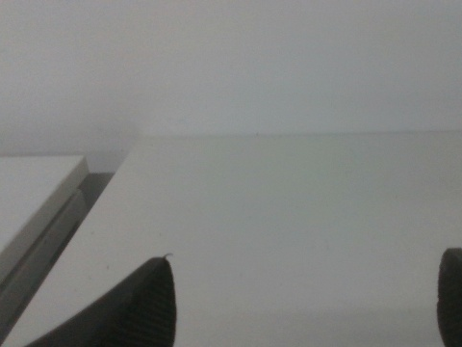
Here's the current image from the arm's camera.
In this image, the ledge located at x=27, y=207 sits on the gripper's left.
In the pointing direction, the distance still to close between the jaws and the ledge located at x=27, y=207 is 0.32 meters.
